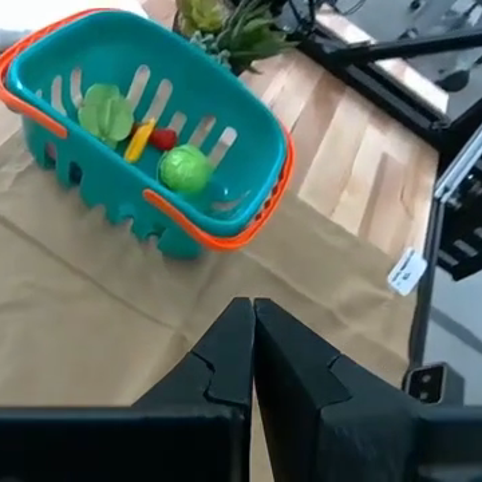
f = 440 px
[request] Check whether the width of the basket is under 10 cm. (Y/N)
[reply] N.
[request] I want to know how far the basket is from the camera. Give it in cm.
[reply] 40.1 cm.
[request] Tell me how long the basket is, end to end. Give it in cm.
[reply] 24.0 cm.
